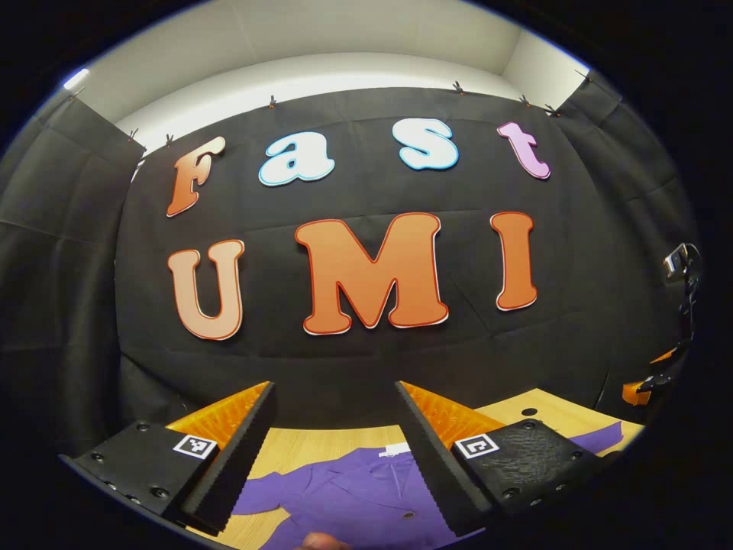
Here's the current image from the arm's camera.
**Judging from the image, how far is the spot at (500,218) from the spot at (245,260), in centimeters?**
That's roughly 76.5 cm.

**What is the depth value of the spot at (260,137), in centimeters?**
The depth is 70.0 cm.

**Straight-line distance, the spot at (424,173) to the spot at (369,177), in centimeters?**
My estimate is 16.2 cm.

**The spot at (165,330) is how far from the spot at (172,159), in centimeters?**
Roughly 84.3 cm in a straight line.

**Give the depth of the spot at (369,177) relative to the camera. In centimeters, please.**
Close to 66.2 cm.

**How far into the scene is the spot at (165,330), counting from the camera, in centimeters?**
The camera is 64.0 cm from the spot at (165,330).

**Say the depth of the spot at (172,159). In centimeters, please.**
71.2 cm.

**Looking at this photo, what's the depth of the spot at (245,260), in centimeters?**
Looks like 64.7 cm.

